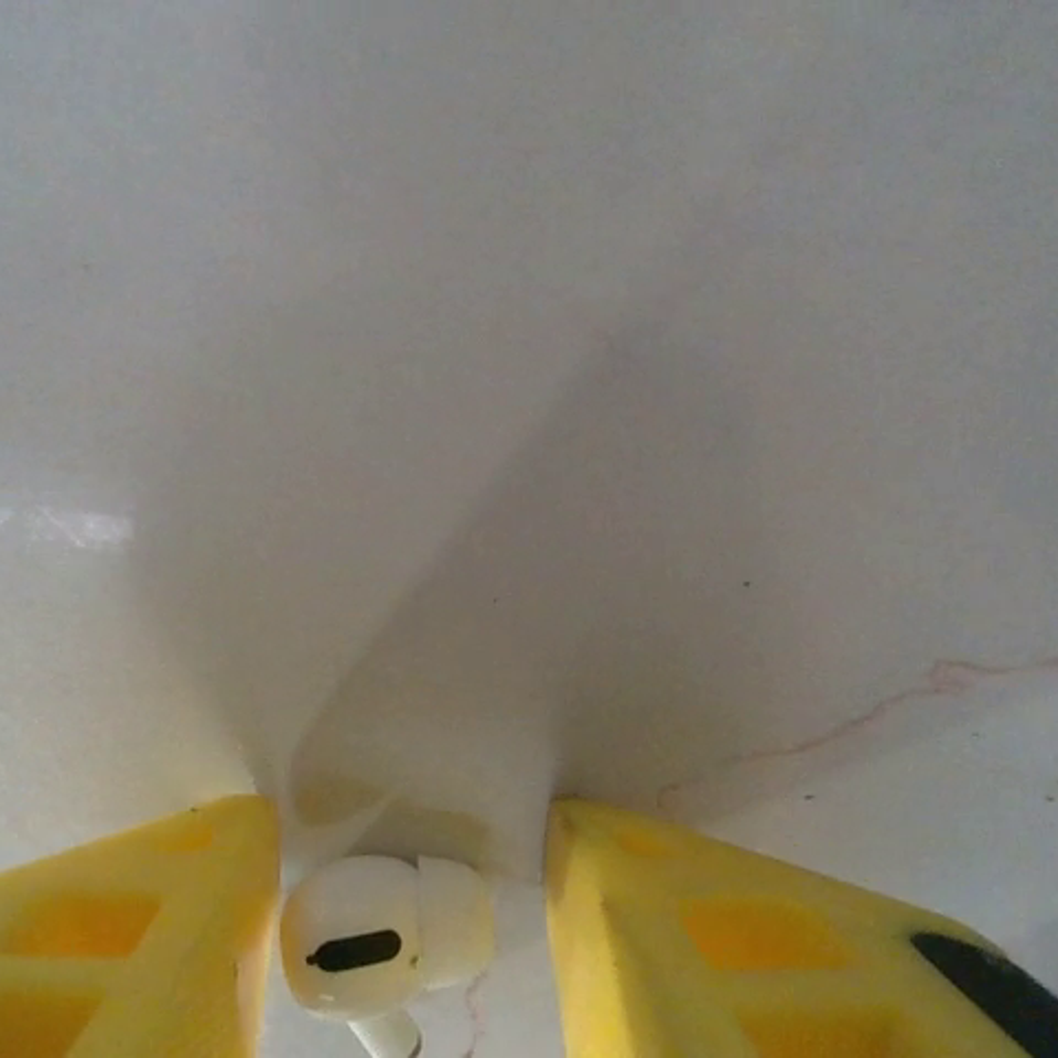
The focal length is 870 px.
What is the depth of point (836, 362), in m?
0.07
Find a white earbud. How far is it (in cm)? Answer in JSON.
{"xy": [386, 933], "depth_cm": 8.4}
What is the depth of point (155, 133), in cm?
6.2
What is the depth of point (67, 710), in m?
0.09
